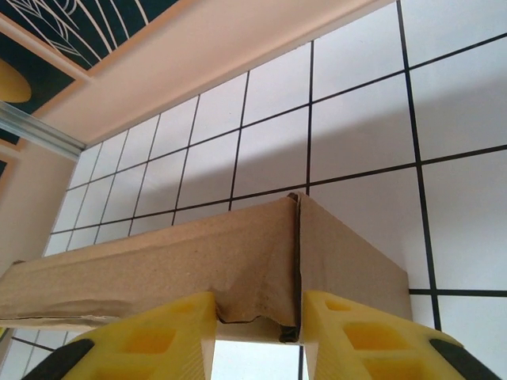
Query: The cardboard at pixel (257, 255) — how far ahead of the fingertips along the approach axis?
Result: 1.7 cm
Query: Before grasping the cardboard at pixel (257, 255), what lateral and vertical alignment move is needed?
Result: 0.1 cm to the left, then 0.6 cm up
